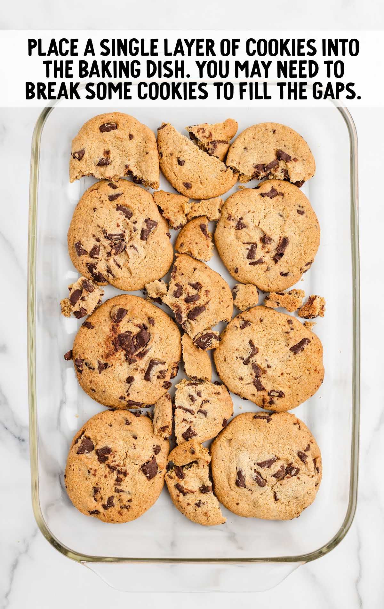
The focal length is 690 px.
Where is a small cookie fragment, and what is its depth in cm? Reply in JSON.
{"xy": [115, 150], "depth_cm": 49.9}
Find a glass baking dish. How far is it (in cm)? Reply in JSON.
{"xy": [68, 405], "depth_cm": 51.7}
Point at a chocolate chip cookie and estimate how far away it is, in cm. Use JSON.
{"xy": [126, 352], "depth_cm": 49.0}
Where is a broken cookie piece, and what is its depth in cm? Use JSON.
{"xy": [192, 484], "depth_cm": 49.3}
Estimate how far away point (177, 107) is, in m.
0.516
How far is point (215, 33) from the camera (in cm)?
53.5
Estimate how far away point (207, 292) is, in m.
0.493
